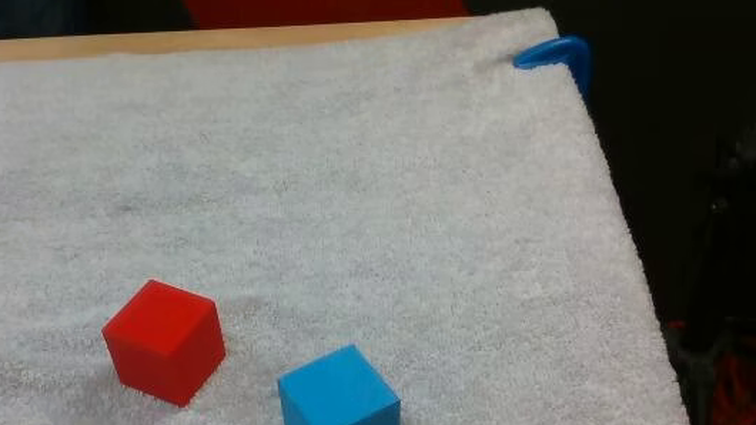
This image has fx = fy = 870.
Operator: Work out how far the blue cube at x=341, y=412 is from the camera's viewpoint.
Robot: 35.1 cm.
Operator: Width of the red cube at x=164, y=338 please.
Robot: 5.4 cm.
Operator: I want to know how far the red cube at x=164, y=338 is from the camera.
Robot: 39.4 cm.
